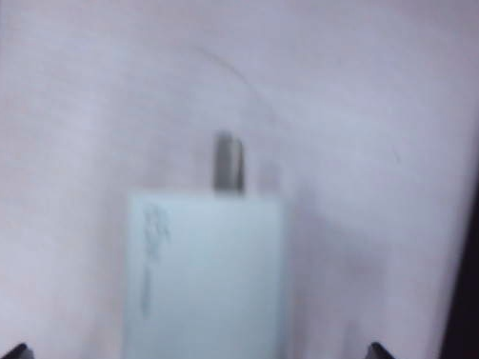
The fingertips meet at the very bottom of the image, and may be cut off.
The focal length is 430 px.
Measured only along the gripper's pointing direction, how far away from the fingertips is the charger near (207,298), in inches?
0.5 in.
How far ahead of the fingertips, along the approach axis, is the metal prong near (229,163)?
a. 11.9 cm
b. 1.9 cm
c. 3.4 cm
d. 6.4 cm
d. 6.4 cm
